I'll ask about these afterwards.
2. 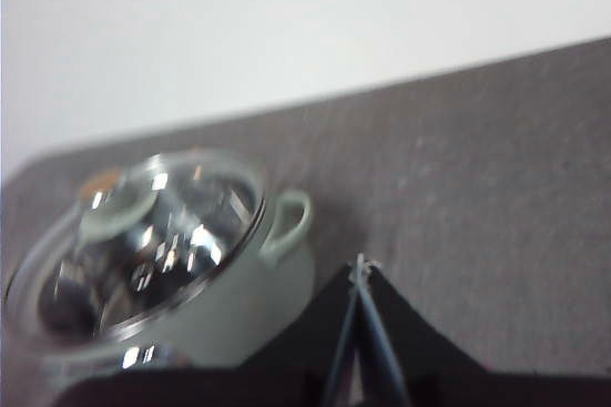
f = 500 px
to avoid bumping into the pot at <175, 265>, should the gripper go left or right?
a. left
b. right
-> b
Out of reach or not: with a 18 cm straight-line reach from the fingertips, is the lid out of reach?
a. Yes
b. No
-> a
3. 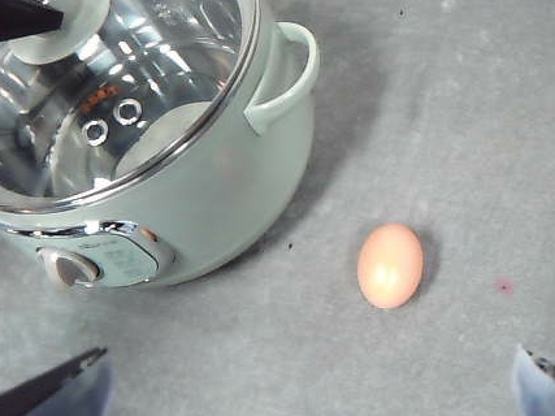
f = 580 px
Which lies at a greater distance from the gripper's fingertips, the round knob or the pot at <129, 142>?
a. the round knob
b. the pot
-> b
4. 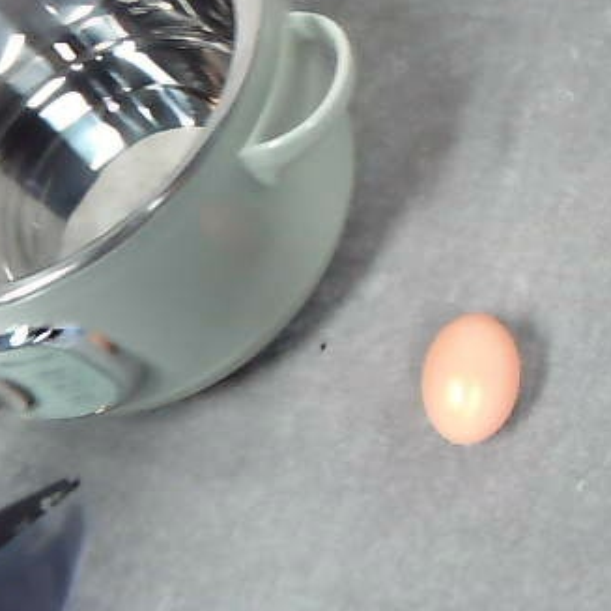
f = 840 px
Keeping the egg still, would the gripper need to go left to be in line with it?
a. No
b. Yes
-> a
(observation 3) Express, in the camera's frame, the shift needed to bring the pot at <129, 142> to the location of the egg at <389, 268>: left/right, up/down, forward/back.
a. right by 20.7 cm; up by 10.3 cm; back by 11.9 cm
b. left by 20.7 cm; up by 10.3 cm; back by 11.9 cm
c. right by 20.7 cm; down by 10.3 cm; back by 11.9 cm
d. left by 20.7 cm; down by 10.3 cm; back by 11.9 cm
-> c
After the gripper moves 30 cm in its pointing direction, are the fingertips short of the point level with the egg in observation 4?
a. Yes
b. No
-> b
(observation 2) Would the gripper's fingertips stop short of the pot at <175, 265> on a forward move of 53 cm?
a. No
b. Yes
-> a
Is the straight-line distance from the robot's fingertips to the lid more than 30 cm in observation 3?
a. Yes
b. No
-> a
